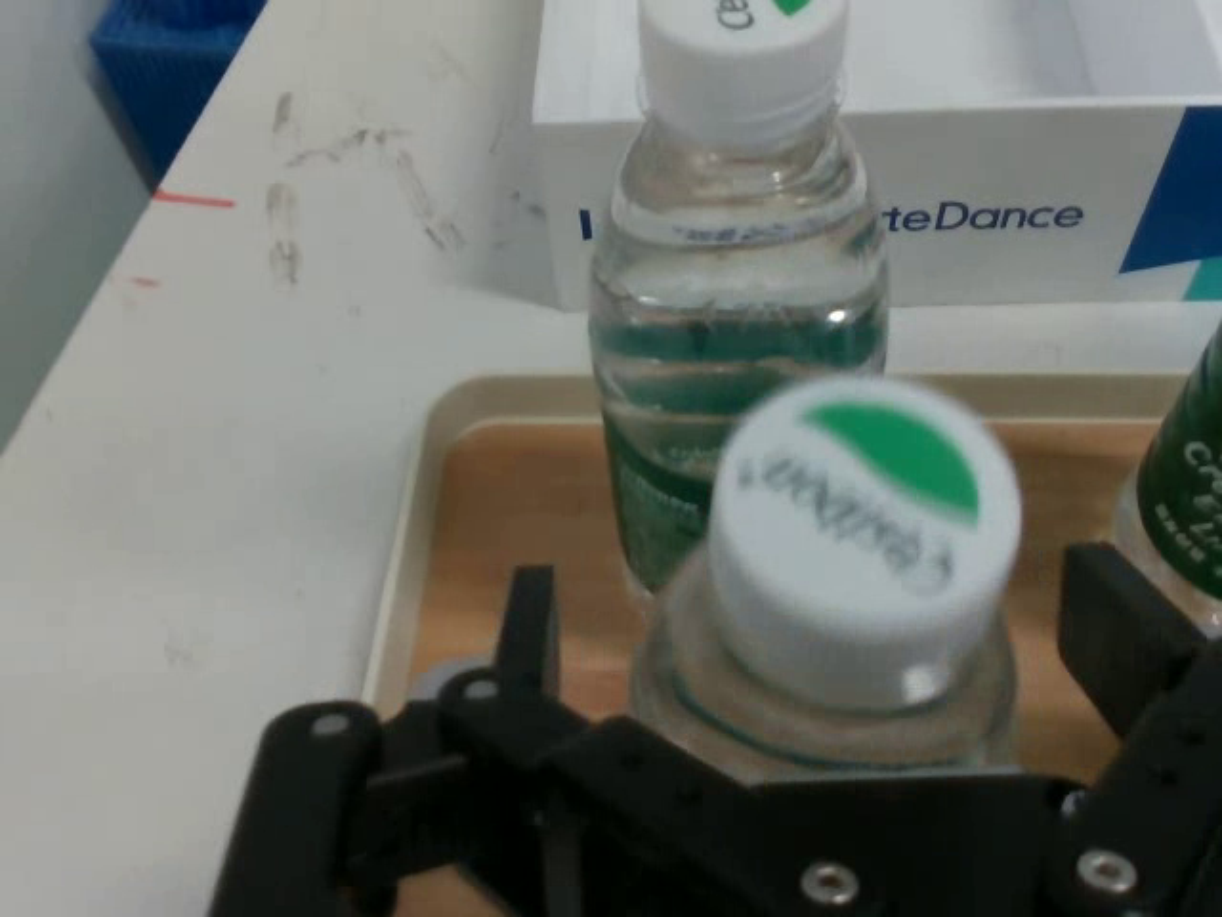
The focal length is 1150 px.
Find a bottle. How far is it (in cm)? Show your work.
Location: (739, 276)
Edge pixels: (592, 298), (886, 298)
Span in the image = 886 − 592 = 294 px
Actual span ≈ 5.4 cm
Distance = focal length × actual span ÷ span in the image = 1150 × 5.4 ÷ 294 = 21.1 cm
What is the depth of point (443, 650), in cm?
31.7
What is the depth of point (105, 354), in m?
0.393
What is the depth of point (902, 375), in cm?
36.8
